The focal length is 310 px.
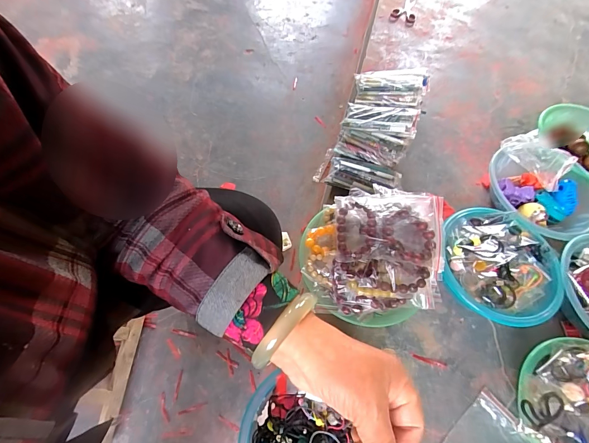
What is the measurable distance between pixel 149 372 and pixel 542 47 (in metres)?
1.48

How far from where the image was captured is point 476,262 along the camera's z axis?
1.895ft

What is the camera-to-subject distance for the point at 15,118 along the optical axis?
6.09 inches

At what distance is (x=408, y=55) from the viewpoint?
100.2 cm

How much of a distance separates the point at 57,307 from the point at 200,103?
0.97 metres

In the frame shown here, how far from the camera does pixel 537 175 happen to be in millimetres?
726

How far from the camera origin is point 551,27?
1.12 meters

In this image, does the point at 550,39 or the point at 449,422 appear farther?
the point at 550,39

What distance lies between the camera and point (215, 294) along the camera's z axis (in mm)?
252

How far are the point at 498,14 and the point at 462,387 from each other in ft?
4.00

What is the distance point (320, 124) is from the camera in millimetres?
1067

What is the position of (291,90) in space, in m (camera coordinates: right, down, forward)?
(-0.015, -0.481, 1.150)

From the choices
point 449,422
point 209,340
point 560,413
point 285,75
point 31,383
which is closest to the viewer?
point 31,383

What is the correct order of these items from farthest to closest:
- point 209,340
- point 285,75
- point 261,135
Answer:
point 285,75, point 261,135, point 209,340

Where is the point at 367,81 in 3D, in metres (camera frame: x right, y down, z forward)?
(0.176, -0.342, 0.775)

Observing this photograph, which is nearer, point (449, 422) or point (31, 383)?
point (31, 383)

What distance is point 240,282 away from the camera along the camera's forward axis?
25.3cm

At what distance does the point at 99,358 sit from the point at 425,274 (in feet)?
1.48

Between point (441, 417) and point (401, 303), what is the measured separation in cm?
21.0

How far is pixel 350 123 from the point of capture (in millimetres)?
732

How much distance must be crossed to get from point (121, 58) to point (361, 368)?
140.4 centimetres

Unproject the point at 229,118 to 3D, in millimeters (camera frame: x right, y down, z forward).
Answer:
(-220, -348, 1045)

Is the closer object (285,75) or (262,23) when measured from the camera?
(285,75)
